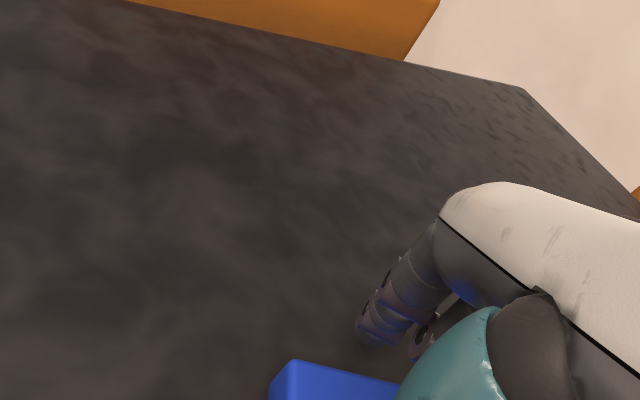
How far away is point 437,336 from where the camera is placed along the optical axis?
192 millimetres

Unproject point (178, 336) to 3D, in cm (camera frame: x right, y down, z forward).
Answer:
(-6.6, 6.4, 23.1)

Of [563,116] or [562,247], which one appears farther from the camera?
[563,116]

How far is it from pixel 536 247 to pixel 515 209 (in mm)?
18

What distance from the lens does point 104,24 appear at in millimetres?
381

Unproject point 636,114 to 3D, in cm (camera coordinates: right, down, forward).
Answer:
(79.0, -21.3, 123.5)

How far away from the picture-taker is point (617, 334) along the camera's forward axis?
2.96 inches

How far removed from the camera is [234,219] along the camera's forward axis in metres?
0.300

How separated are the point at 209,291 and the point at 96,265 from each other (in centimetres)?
5.6

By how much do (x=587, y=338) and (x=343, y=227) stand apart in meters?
0.265

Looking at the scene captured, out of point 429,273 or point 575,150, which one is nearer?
point 429,273

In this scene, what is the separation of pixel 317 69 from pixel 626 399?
1.509ft

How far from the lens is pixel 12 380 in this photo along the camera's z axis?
0.616 feet

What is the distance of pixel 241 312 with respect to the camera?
25.6 cm

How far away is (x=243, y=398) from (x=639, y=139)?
1326 millimetres

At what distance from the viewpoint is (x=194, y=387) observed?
0.218 m

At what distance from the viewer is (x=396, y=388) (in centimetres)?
23.2

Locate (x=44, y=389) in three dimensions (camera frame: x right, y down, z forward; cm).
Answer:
(-10.6, 7.3, 19.1)

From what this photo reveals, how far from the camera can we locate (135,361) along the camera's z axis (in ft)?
0.701

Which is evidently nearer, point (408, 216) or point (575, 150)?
point (408, 216)

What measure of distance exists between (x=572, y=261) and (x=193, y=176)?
254 millimetres

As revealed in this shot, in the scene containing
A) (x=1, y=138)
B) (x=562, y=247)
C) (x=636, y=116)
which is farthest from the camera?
(x=636, y=116)

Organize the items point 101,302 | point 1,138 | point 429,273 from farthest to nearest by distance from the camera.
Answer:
point 1,138
point 101,302
point 429,273
